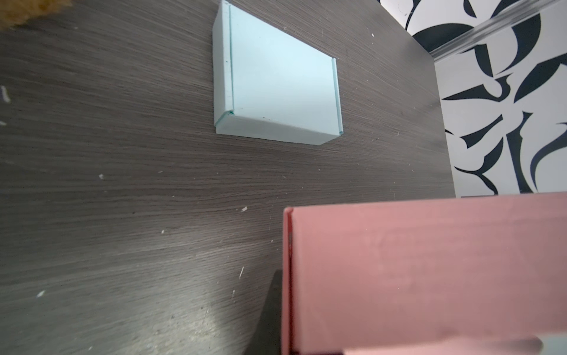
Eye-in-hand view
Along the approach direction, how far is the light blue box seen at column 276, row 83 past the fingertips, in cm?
15.8 cm

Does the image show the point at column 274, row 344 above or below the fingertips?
below

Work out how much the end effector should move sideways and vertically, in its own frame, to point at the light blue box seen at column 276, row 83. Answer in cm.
left 1.2 cm, up 7.0 cm

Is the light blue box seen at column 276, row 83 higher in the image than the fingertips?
yes

